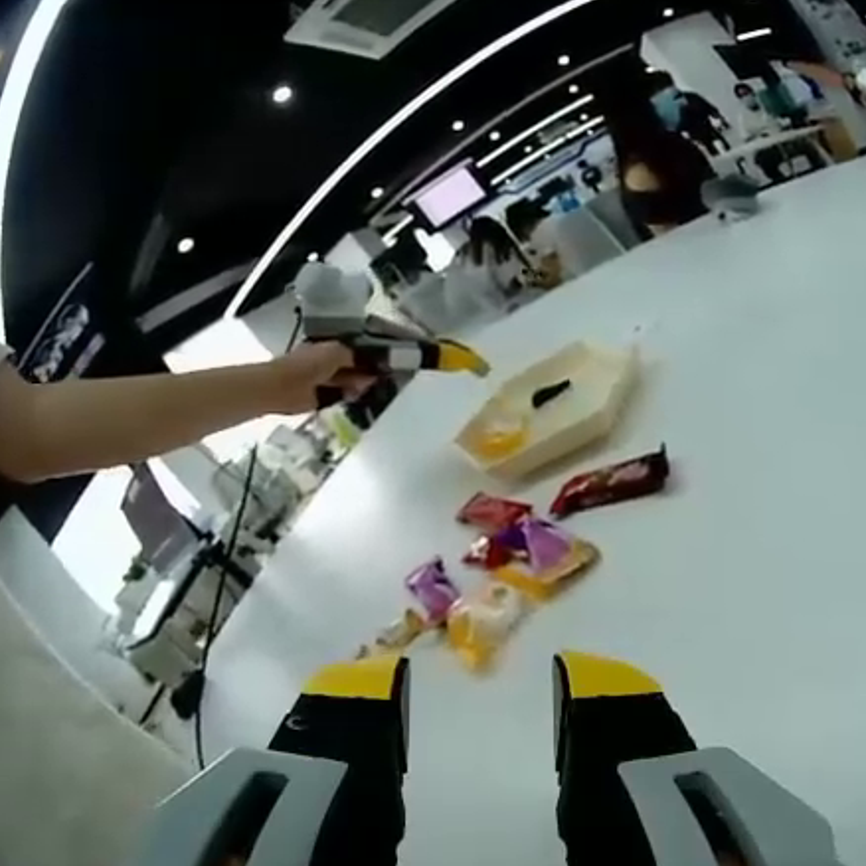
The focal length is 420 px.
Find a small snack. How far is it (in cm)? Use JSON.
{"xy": [635, 477], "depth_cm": 26.1}
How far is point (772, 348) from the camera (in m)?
0.28
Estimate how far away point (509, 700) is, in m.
0.20
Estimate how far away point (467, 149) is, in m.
4.37
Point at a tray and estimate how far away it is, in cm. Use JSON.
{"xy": [511, 437], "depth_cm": 40.5}
